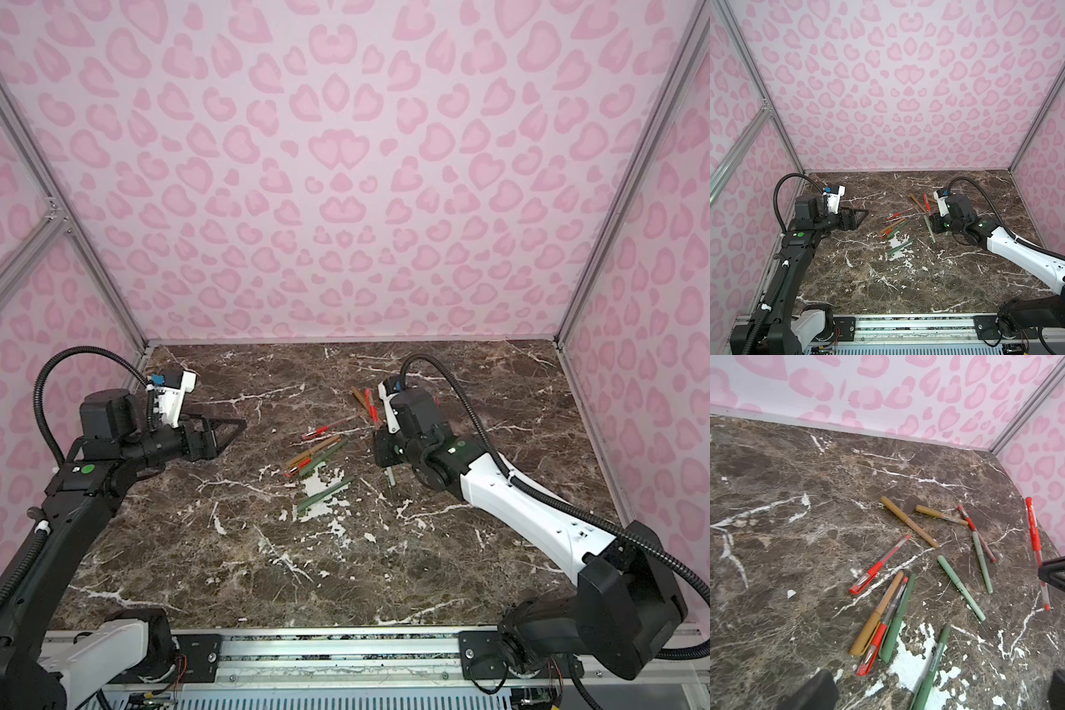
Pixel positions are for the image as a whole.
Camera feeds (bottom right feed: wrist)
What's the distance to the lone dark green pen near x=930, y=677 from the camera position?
around 32.0 cm
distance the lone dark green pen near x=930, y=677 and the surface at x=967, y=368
around 61.6 cm
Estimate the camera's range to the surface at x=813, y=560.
around 36.3 cm
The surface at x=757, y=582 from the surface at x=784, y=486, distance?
around 14.8 cm
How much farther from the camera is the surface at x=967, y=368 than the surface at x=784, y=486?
around 15.2 cm
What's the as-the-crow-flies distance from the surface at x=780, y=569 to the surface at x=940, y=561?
around 25.3 cm
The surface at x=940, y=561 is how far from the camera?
around 44.3 cm
